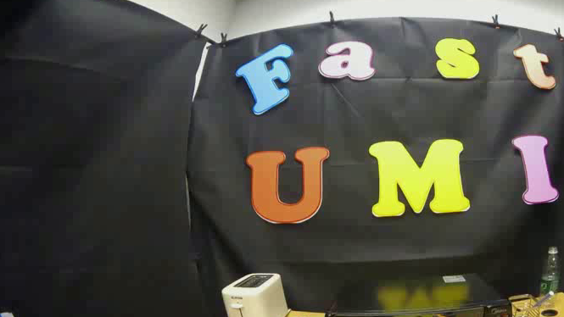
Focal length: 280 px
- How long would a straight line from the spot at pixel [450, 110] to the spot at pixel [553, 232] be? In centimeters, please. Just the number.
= 64.9
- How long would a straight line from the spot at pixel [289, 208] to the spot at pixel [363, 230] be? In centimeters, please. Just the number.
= 26.7
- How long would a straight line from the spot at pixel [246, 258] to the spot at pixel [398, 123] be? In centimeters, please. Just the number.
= 77.2
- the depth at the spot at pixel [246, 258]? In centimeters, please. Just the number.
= 91.6
